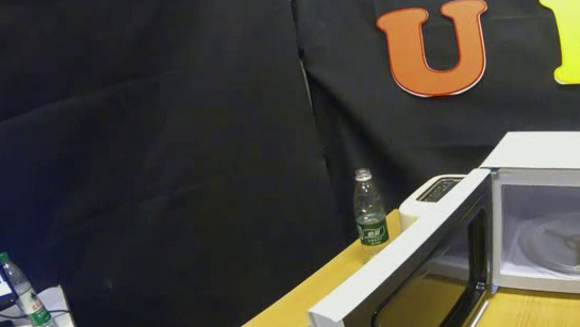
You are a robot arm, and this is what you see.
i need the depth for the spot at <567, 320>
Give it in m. 0.304
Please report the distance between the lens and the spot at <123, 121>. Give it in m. 0.799
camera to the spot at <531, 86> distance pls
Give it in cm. 63.2
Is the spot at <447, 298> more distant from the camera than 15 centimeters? yes
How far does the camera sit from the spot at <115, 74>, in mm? 772
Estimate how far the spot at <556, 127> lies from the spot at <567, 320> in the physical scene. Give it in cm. 53.0
